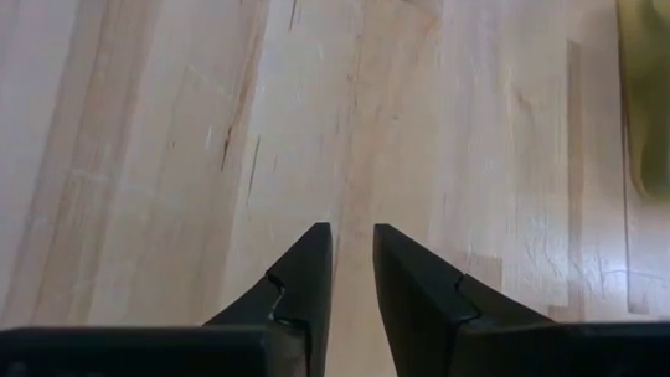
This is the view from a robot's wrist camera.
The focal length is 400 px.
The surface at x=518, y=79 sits 22.4 cm from the camera.
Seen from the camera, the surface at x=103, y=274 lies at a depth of 14.1 cm.
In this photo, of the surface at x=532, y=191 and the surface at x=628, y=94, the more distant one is the surface at x=628, y=94.
